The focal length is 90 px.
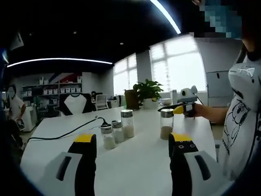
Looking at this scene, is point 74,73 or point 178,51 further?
point 74,73

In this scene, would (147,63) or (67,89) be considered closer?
(147,63)

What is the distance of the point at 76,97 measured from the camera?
0.975 meters

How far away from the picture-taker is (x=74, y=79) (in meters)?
4.142

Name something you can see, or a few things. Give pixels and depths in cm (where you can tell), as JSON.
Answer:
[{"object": "long white bench", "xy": [143, 163], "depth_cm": 18.7}, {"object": "black cable", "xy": [65, 133]}]

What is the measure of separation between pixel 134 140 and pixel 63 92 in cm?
496.3

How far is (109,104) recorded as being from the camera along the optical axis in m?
3.313

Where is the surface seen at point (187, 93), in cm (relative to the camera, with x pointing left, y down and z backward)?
(-24.6, -1.7, -33.3)

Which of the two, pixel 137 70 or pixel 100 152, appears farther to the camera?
pixel 137 70

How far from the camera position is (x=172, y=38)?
2.149 m

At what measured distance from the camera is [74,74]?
4.147m

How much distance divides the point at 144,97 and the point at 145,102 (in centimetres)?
7.8

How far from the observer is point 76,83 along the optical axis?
414.6 cm

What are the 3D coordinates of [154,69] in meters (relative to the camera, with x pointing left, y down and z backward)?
(-0.734, -0.942, -2.789)

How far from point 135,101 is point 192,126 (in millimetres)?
800

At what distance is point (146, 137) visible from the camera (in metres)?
0.352

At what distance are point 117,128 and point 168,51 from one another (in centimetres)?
283.7

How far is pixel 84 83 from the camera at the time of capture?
451.5 cm
